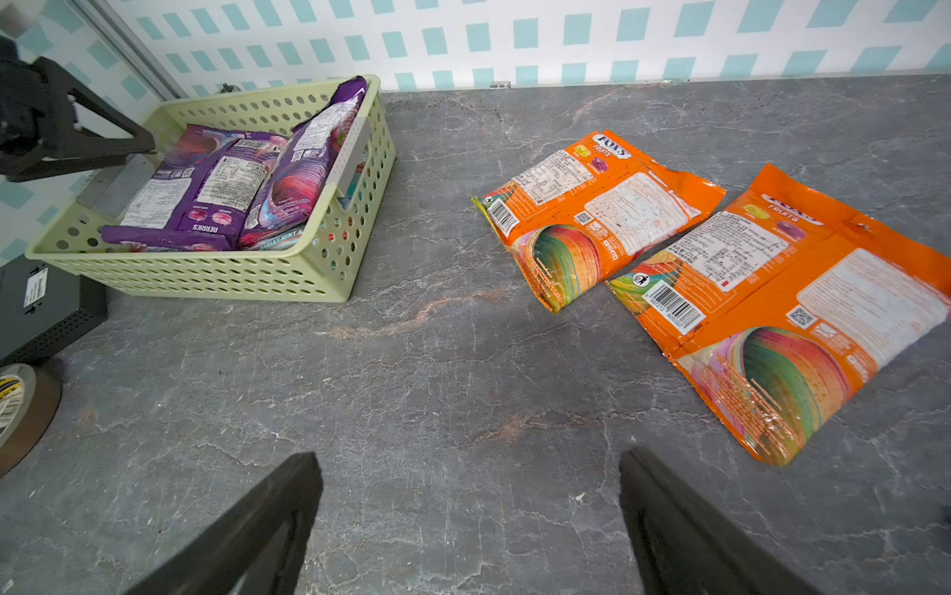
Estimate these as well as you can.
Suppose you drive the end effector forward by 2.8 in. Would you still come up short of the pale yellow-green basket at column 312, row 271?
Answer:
yes
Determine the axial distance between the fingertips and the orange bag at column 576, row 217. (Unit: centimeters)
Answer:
about 21.9 cm
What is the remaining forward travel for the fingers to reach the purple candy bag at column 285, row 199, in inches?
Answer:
about 8.6 in
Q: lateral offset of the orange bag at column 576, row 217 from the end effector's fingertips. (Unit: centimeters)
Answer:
right 9.1 cm
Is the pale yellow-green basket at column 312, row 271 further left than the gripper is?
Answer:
yes
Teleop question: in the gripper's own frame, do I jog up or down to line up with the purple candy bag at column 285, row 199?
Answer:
up
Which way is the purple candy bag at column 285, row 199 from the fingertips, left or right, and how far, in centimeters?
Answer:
left 15.6 cm
